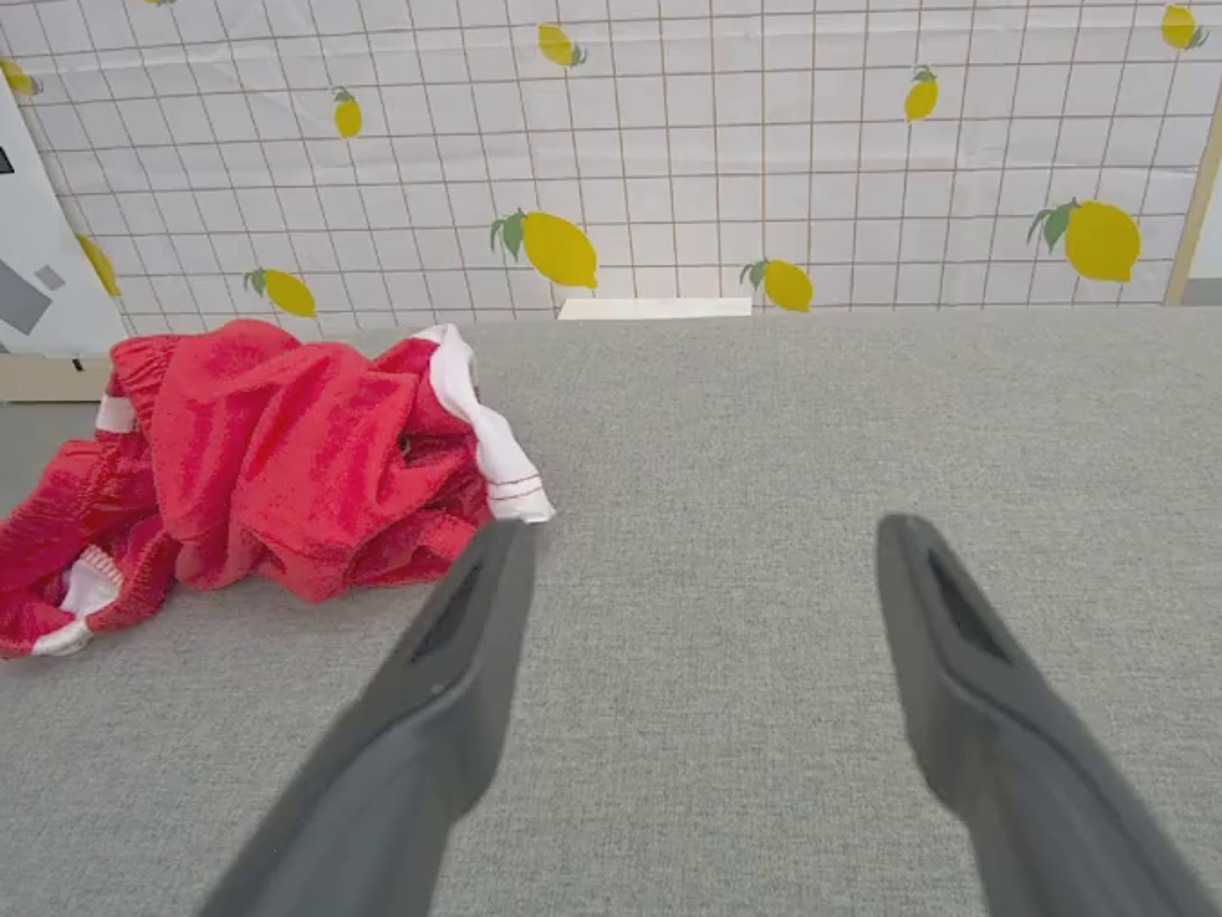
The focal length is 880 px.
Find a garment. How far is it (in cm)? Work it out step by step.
Location: (298, 463)
Endpoints: (12, 513), (500, 415)
Apparent size = √((500 - 12)² + (513 - 415)²) = 498 px
Physical size ≈ 17.3 cm
Distance = focal length · physical size / apparent size = 880 · 17.3 / 498 = 30.6 cm
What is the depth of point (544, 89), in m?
0.89
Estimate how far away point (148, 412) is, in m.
0.32
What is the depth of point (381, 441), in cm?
30.2
